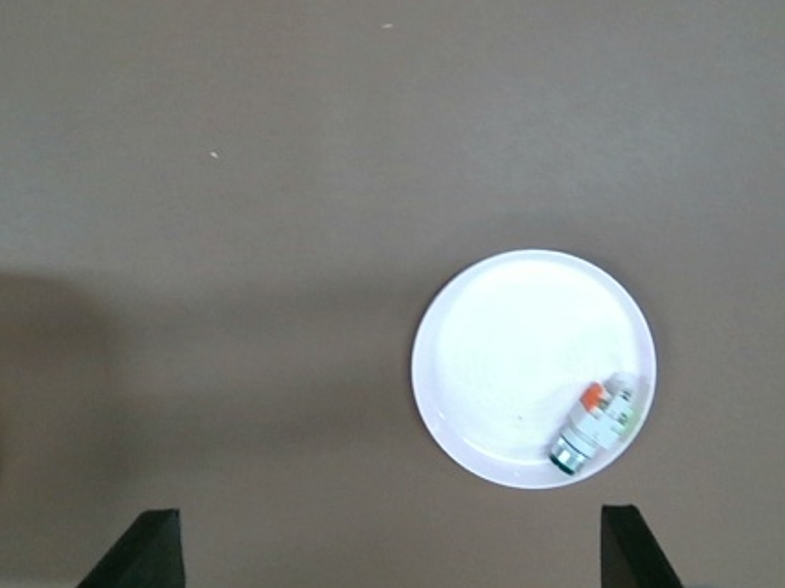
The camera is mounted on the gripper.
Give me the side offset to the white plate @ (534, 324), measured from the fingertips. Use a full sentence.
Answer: With respect to the gripper tips, the lateral displacement of the white plate @ (534, 324) is 89 mm right.
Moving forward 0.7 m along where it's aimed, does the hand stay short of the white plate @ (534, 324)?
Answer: No.
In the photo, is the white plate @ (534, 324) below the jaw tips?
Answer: No.
